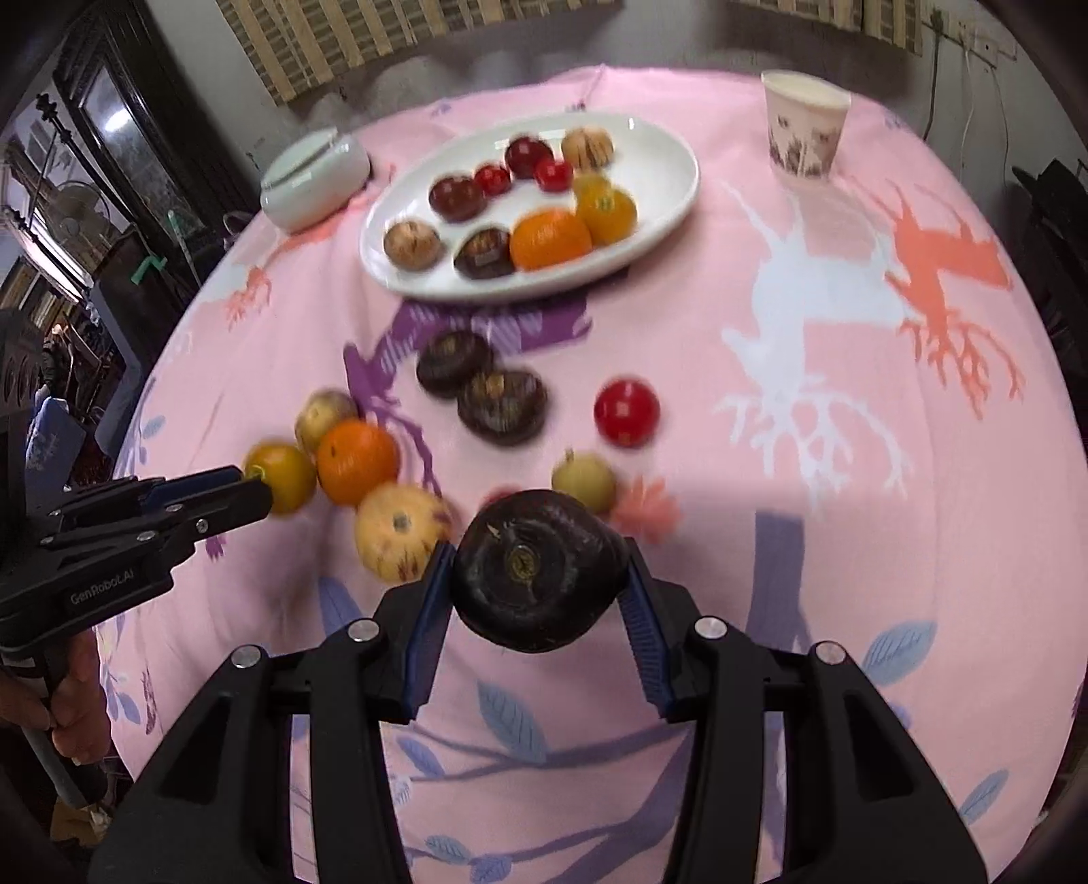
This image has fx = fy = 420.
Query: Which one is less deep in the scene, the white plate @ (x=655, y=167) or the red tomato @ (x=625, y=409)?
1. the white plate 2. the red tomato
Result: 2
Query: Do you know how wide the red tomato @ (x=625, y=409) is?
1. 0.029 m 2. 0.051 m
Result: 1
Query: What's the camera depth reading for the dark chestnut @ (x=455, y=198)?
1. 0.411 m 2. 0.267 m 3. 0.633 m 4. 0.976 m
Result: 2
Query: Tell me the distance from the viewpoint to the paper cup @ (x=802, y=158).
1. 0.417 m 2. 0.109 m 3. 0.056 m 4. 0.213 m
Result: 4
